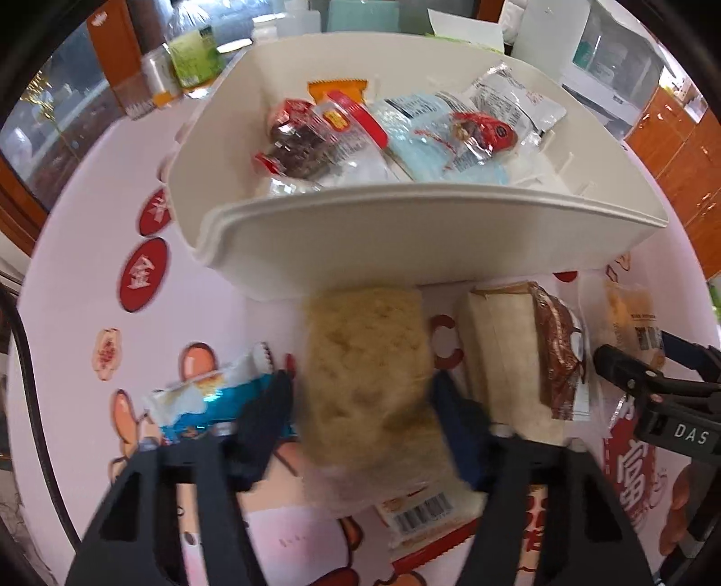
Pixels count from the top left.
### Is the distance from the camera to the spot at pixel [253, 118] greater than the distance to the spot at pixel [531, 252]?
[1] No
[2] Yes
[2]

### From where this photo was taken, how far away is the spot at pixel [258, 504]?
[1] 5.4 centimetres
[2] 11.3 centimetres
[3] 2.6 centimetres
[2]

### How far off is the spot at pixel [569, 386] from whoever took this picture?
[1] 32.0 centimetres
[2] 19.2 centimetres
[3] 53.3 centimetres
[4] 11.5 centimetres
[4]

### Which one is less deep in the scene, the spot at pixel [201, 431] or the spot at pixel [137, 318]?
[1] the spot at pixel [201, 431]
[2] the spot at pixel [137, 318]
[1]

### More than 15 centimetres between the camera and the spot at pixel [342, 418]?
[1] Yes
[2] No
[2]

